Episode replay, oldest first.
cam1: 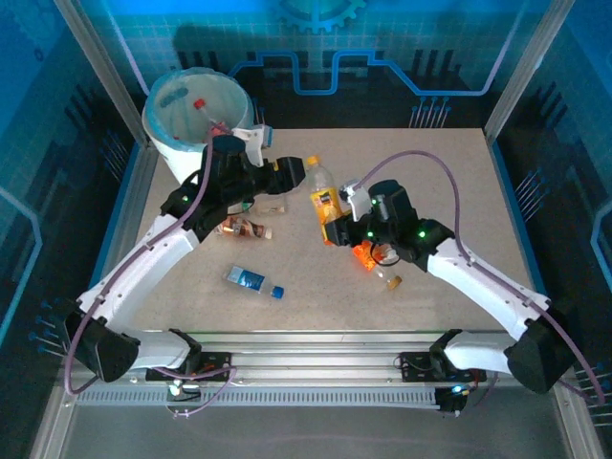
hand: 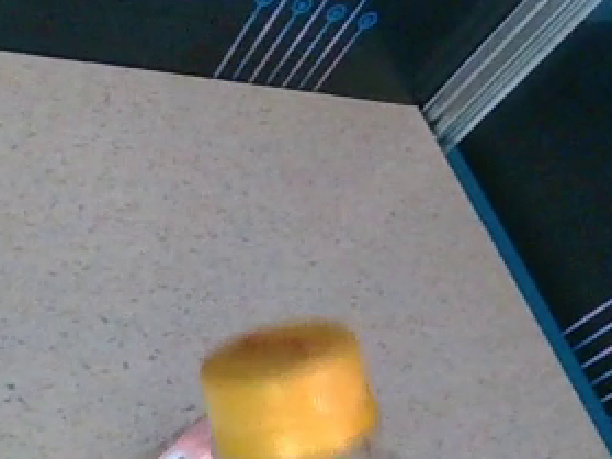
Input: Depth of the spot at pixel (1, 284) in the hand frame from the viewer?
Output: 49.4cm
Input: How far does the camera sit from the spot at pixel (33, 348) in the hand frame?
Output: 47.9cm
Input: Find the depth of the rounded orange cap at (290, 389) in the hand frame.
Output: 14.1cm
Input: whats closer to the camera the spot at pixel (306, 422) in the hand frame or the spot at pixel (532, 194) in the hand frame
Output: the spot at pixel (306, 422) in the hand frame
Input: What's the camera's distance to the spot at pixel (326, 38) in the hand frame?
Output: 74.8cm
